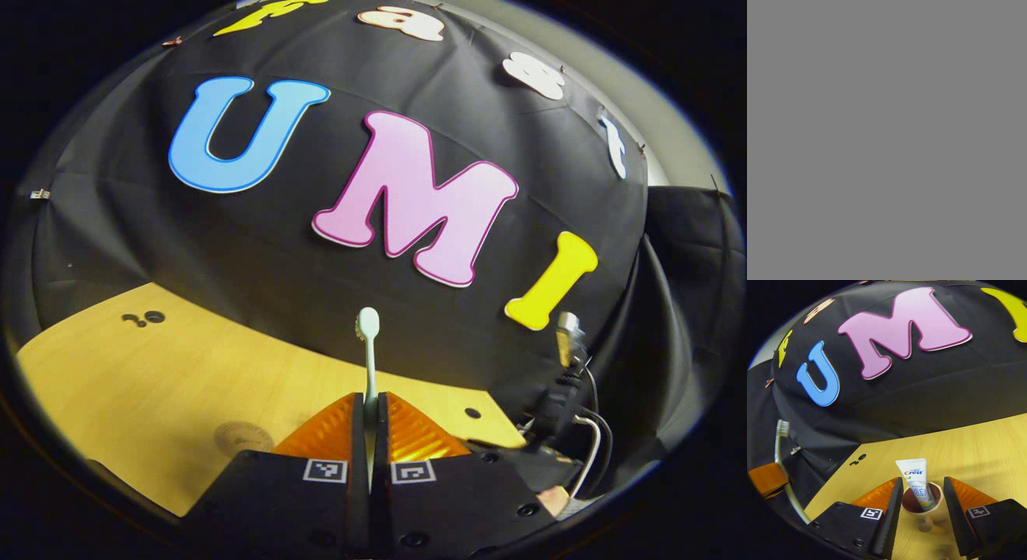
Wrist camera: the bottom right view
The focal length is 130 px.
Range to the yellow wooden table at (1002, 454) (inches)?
About 8.0in.
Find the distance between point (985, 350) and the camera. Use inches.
About 8.2in.
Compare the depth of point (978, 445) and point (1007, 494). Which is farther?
Point (978, 445).
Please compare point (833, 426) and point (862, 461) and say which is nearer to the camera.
Point (862, 461).
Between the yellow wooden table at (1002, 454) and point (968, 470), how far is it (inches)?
About 4.2in.
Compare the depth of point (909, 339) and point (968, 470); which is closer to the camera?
Point (968, 470).
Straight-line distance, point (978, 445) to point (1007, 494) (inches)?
About 8.1in.
